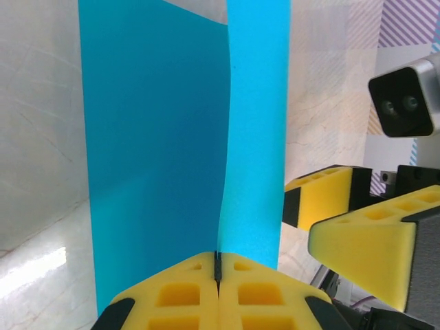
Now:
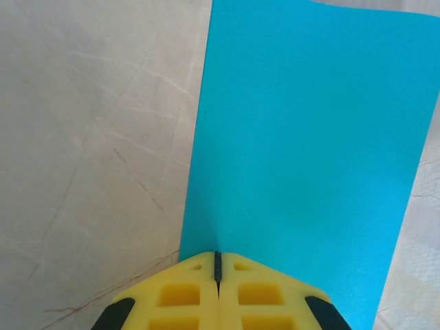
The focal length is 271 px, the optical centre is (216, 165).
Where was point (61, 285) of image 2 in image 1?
out of view
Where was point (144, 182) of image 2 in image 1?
[51, 140]
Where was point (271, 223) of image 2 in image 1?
[167, 168]
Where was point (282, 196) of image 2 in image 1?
[172, 146]
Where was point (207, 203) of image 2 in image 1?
[110, 155]
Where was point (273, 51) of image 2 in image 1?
[142, 33]
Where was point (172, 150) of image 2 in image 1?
[71, 113]
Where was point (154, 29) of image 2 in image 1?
[37, 16]
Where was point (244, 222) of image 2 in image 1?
[144, 168]
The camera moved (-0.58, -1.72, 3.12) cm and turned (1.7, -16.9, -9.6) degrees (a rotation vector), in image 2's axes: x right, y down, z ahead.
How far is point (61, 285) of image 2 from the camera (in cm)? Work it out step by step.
Match in image 1: out of view, so can't triangulate
Depth by eye ≈ 6.8 cm
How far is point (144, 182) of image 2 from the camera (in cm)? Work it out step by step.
Match in image 1: (51, 140)
Lens distortion: small
Without the rotation = (51, 140) rotated by (-1.7, 16.9, 9.6) degrees = (151, 133)
Disparity in y = 133 − 182 = -49 px
Pixels from centre = 133 − 165 = -32 px
Depth = (focal length × move down − pixels from centre × move ahead) ÷ disparity = (271 × (-1.72) − (-32) × 3.12) ÷ (-49) = (-466.12 − (-99.84)) ÷ (-49) = -366.28 ÷ (-49) = 7.5 cm
